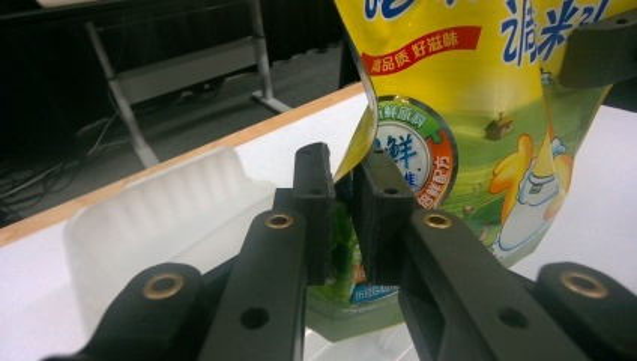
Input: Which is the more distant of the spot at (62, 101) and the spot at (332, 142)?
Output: spot at (62, 101)
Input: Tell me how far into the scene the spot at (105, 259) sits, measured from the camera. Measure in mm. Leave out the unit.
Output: 224
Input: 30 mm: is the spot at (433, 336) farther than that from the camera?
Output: yes
